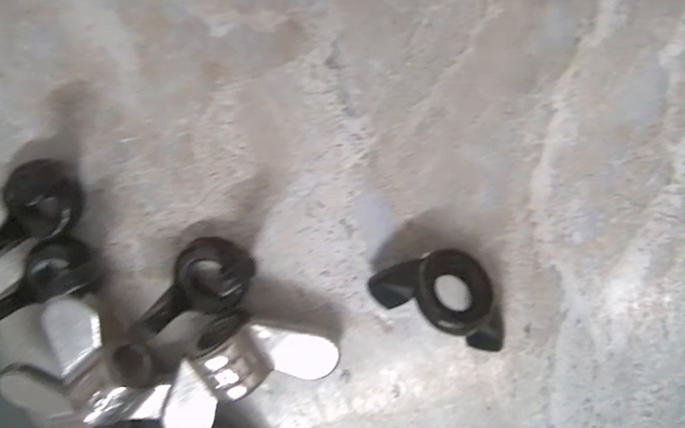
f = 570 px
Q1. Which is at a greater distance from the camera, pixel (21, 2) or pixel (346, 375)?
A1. pixel (346, 375)

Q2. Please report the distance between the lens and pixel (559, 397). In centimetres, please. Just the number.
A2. 16.7

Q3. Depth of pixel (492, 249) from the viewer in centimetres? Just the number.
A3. 15.2

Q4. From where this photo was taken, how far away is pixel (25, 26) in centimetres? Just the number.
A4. 15.3

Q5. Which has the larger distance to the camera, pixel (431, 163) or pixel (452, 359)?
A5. pixel (452, 359)

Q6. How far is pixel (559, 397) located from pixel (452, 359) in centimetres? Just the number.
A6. 3.3

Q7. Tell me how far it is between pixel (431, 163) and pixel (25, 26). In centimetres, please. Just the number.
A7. 11.1

